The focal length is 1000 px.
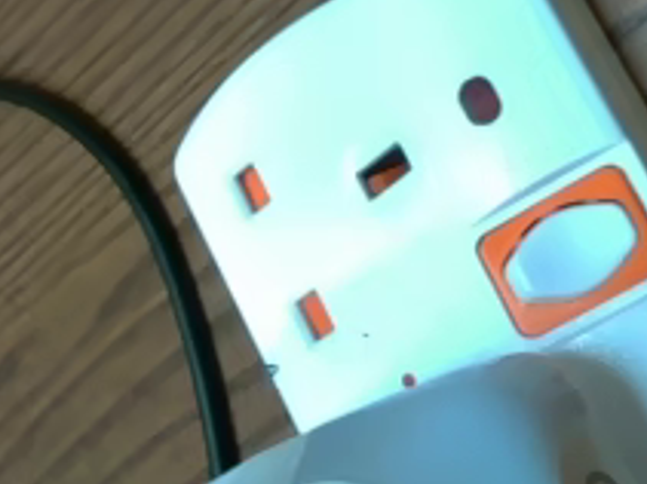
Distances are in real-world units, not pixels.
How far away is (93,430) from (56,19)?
0.291 ft

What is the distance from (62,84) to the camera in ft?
0.73

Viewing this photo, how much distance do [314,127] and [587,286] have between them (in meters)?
0.05

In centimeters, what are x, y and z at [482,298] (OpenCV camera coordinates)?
(2.2, 0.8, 13.3)

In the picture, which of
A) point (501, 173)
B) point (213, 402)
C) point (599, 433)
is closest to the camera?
point (599, 433)

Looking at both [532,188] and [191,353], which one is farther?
[191,353]

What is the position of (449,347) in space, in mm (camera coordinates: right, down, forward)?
(18, 15, 136)

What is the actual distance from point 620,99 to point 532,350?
3.7cm

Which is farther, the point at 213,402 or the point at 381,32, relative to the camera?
the point at 213,402

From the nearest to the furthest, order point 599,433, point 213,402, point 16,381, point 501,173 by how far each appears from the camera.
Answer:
1. point 599,433
2. point 501,173
3. point 213,402
4. point 16,381

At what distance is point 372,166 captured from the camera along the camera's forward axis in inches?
5.69

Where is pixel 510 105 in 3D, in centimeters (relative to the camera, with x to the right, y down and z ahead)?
(2.5, -1.8, 13.2)

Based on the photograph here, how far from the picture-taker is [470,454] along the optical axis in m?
0.10

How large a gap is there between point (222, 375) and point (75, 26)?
8.0cm

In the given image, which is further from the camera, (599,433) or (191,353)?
(191,353)

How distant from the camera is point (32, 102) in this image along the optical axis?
0.22m

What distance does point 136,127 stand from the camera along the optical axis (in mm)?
209

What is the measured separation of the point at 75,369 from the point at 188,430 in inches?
1.40

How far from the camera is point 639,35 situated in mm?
146

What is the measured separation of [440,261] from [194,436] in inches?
3.47

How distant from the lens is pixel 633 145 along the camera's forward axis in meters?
0.13

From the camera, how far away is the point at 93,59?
21.6 cm

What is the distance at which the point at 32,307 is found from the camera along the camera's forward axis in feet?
0.77
